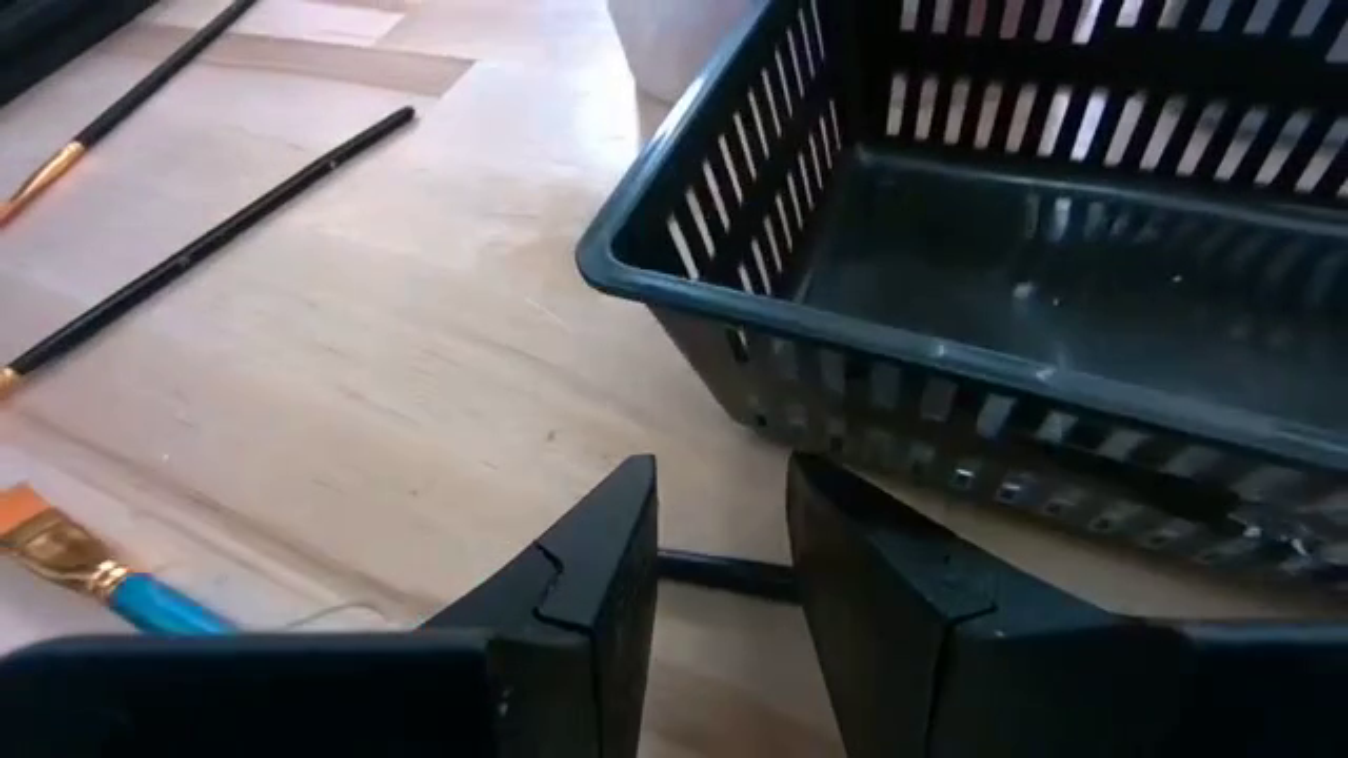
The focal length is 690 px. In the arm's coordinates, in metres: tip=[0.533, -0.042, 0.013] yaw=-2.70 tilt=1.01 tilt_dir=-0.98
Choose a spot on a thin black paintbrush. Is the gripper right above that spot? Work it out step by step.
Thin black paintbrush: pixel (72, 335)
Where the gripper would land: (757, 551)
Gap right in the picture ≈ -0.189 m
Gap up in the picture ≈ 0.076 m
Picture right, in the arm's axes = (cos(yaw), sin(yaw)) = (cos(-2.70), sin(-2.70)) = (-0.904, -0.427)
Picture up, in the arm's axes = (-sin(yaw), cos(yaw)) = (0.427, -0.904)
Move = gap right × picture right + gap up × picture up = -0.189 × (-0.904, -0.427) + 0.076 × (0.427, -0.904) = (0.203, 0.012) m
Goal = tip + move = (0.533, -0.042) + (0.203, 0.012) = (0.736, -0.030) m
Distance to move = √(0.203² + 0.012²) = 0.203 m
Lined up (within 0.02 m)? 0.203 ≥ 0.02, so no
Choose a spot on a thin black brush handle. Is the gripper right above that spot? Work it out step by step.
Thin black brush handle: pixel (213, 30)
Where the gripper would land: (757, 551)
Gap right in the picture ≈ -0.222 m
Gap up in the picture ≈ 0.258 m
Picture right, in the arm's axes = (cos(yaw), sin(yaw)) = (cos(-2.70), sin(-2.70)) = (-0.904, -0.427)
Picture up, in the arm's axes = (-sin(yaw), cos(yaw)) = (0.427, -0.904)
Move = gap right × picture right + gap up × picture up = -0.222 × (-0.904, -0.427) + 0.258 × (0.427, -0.904) = (0.311, -0.138) m
Goal = tip + move = (0.533, -0.042) + (0.311, -0.138) = (0.844, -0.180) m
Distance to move = √(0.311² + (-0.138)²) = 0.340 m
Lined up (within 0.02 m)? 0.340 ≥ 0.02, so no
